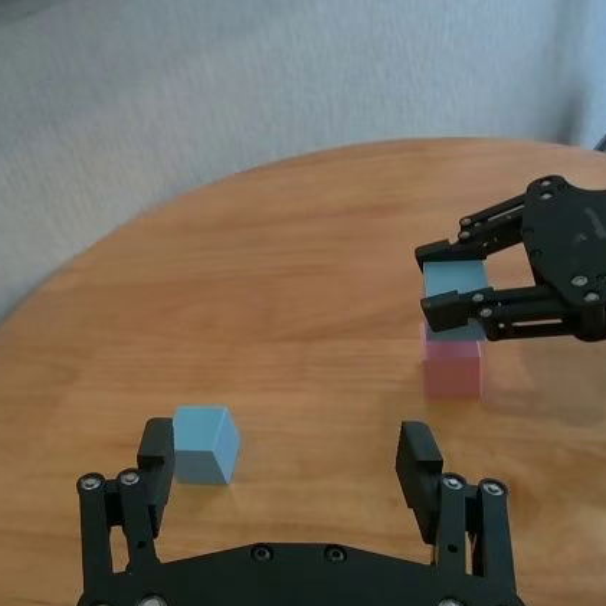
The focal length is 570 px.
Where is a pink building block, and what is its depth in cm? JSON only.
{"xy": [451, 360], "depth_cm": 29.8}
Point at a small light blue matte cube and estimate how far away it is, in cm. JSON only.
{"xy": [205, 431], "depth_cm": 29.9}
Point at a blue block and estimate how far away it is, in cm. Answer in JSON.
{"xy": [445, 277], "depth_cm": 28.8}
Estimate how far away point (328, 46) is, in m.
0.76
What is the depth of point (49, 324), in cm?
47.4
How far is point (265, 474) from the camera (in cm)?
30.4
